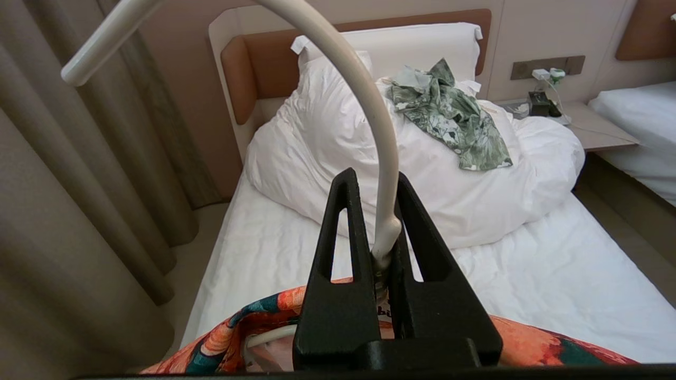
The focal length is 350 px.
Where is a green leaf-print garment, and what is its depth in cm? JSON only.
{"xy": [449, 111], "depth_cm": 96.8}
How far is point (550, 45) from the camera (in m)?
1.688
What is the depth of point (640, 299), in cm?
84.2
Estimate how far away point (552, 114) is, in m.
1.698
